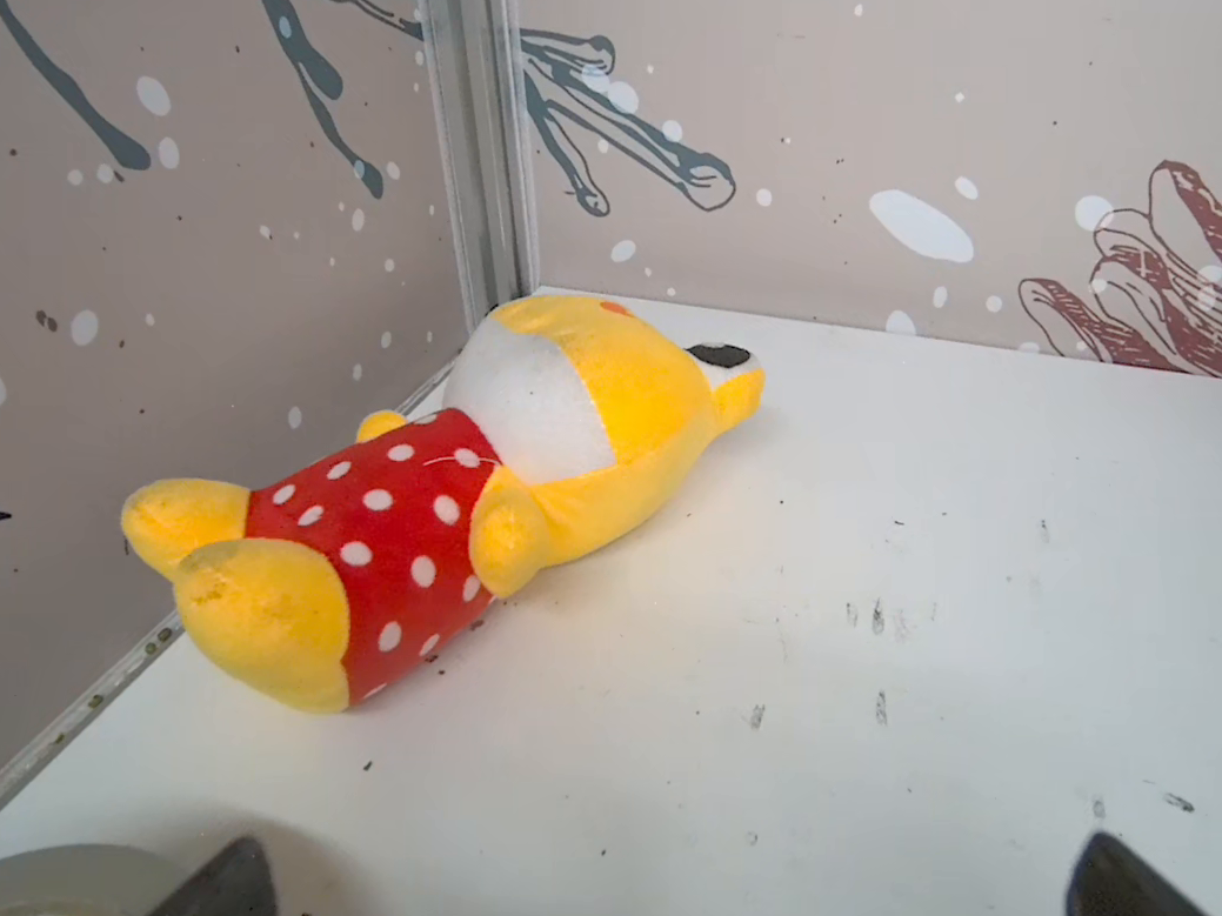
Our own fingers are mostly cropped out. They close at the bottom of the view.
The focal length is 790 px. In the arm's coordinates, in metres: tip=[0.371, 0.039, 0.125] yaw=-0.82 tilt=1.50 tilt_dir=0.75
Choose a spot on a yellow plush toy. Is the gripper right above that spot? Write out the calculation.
Yellow plush toy: at (328, 573)
Spot straight below the gripper: below the picture
Offset right in the picture ≈ -0.088 m
Offset up in the picture ≈ 0.109 m
Picture right, in the arm's axes = (cos(yaw), sin(yaw)) = (cos(-0.82), sin(-0.82)) = (0.682, -0.731)
Picture up, in the arm's axes = (-sin(yaw), cos(yaw)) = (0.731, 0.682)
Move = offset right * picture right + offset up * picture up = -0.088 * (0.682, -0.731) + 0.109 * (0.731, 0.682) = (0.020, 0.139) m
Target = tip + move = (0.371, 0.039) + (0.020, 0.139) = (0.391, 0.178) m
Distance to move = sqrt(0.020^2 + 0.139^2) = 0.140 m
Lined up (within 0.02 m)? 0.140 >= 0.02, so no
